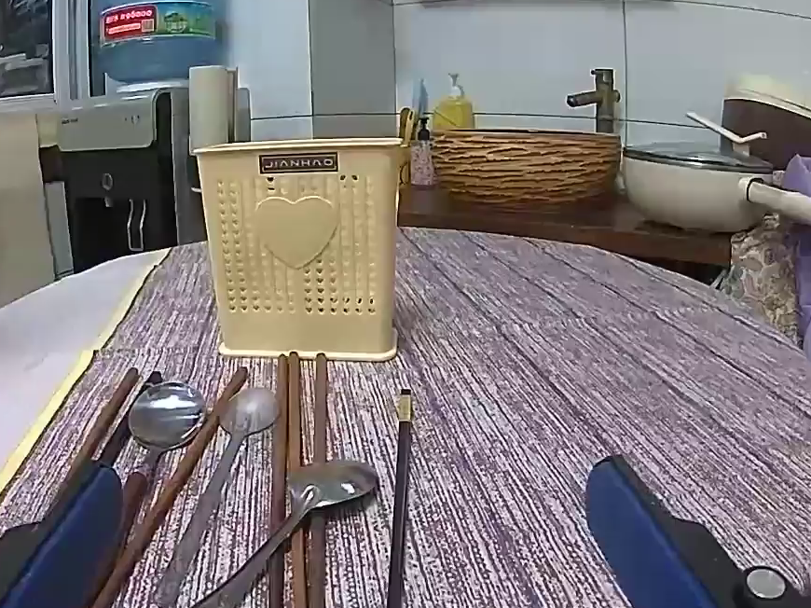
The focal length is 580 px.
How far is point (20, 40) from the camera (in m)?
1.04
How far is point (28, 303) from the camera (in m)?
0.55
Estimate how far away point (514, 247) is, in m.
0.73
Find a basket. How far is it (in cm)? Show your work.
Pixel: (302, 219)
Edges: (209, 248), (394, 248)
Size in pixels = 394 − 209 = 185 px
Actual size ≈ 13.0 cm
Distance = focal length × actual size ÷ size in pixels = 580 × 13.0 ÷ 185 = 40.8 cm
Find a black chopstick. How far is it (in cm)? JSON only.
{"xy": [405, 396], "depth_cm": 34.6}
